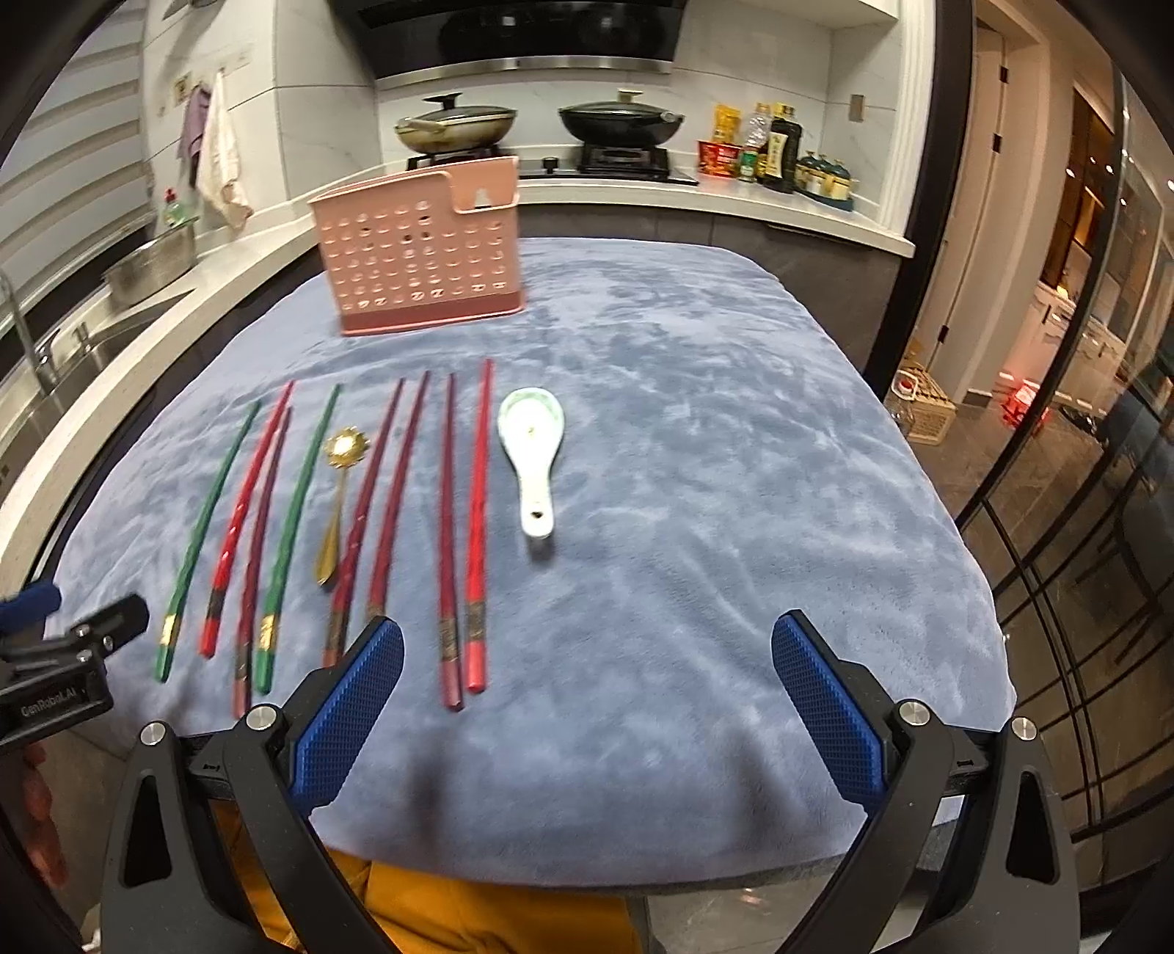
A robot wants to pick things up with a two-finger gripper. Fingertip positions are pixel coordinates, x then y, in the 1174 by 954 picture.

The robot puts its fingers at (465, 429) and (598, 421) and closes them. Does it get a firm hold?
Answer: Yes

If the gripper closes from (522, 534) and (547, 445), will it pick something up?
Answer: No

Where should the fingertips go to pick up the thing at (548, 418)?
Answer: [[479, 493], [591, 474]]

